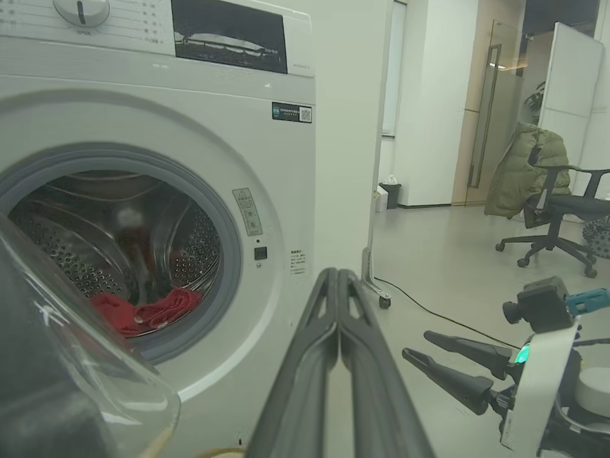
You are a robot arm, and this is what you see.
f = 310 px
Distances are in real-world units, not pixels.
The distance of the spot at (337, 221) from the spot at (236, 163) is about 78.5 cm.
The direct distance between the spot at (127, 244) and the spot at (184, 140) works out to 41.0 cm.
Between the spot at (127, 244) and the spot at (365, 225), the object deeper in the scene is the spot at (365, 225).
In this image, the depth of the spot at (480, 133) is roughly 323.9 cm.
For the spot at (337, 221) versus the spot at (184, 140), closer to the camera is the spot at (184, 140).
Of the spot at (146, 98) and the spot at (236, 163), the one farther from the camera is the spot at (236, 163).
